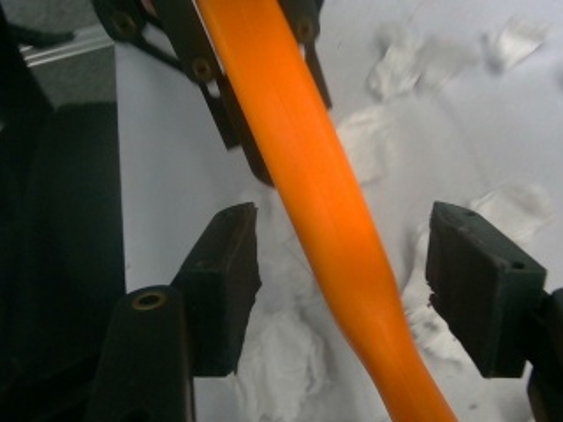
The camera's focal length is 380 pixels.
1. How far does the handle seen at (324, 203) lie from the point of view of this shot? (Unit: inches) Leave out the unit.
3.2
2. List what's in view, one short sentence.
A long orange bar, black gripper parts, crumpled white scraps and a white surface.
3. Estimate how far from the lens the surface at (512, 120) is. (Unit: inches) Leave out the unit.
8.2
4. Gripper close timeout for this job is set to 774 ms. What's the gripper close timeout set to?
774 ms
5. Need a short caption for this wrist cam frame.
Orange bar between black gripper fingers
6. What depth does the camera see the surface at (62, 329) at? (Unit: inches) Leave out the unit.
10.1
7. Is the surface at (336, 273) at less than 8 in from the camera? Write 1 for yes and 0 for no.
1
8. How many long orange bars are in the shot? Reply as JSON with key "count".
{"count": 1}
